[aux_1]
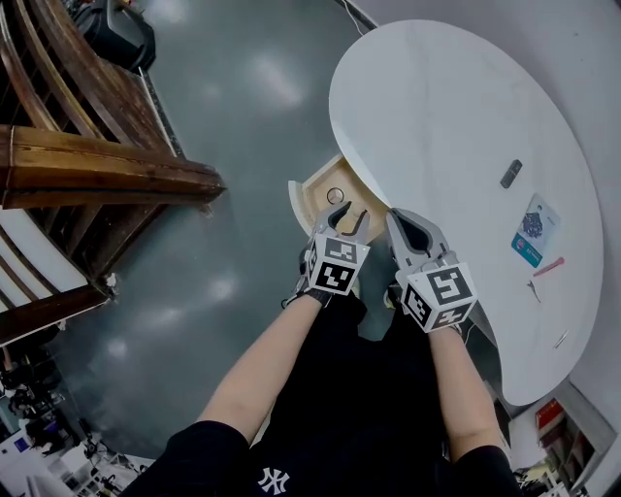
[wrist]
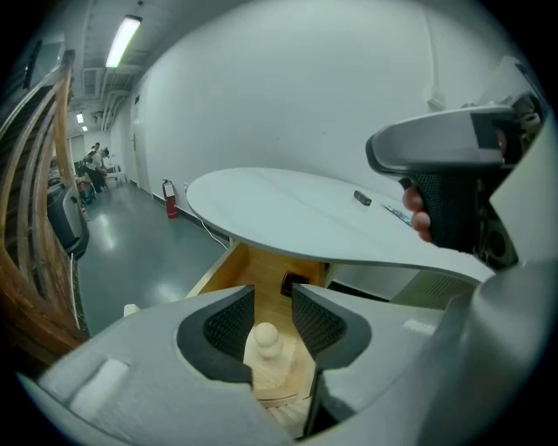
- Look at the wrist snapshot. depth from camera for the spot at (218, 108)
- about 693 mm
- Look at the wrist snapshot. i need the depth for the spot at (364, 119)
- about 454 mm
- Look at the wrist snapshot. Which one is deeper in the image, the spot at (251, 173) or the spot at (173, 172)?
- the spot at (173, 172)
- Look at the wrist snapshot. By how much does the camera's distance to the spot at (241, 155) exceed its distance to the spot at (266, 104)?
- about 194 mm
